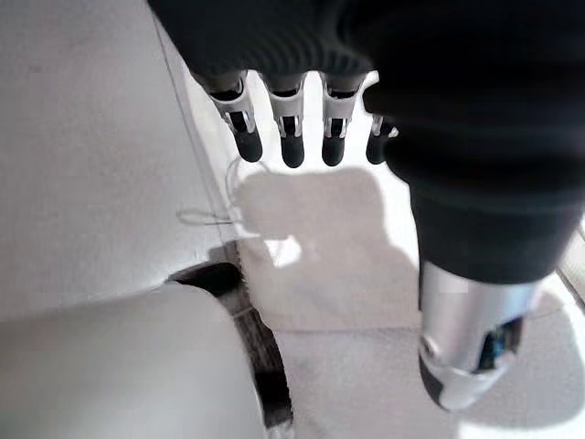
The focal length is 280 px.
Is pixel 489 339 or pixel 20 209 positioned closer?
pixel 489 339

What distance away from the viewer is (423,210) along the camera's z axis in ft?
0.226

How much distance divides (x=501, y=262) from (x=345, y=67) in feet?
0.192

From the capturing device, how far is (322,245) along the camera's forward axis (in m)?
0.366

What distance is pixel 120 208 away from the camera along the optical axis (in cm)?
60.2

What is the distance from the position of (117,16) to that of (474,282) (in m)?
0.873

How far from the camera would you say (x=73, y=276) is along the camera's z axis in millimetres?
570

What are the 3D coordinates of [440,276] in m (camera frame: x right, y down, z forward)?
(0.038, 0.011, 0.076)

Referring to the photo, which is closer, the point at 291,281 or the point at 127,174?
the point at 291,281

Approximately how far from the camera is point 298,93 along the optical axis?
0.496ft

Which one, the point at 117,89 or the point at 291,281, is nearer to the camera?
the point at 291,281

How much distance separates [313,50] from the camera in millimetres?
66

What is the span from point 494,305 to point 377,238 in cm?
27.5

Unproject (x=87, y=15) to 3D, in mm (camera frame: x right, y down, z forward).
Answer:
(-462, -483, 620)

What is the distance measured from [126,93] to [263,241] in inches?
20.01

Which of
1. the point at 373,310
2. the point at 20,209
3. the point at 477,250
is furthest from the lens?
the point at 20,209

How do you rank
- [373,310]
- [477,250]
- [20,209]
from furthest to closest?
1. [20,209]
2. [373,310]
3. [477,250]

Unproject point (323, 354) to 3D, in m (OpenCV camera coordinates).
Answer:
(0.032, 0.156, 0.375)

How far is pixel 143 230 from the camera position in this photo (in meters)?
0.608

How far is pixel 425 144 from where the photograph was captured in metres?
0.060

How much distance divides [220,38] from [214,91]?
0.188ft

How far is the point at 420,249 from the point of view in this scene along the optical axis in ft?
0.263
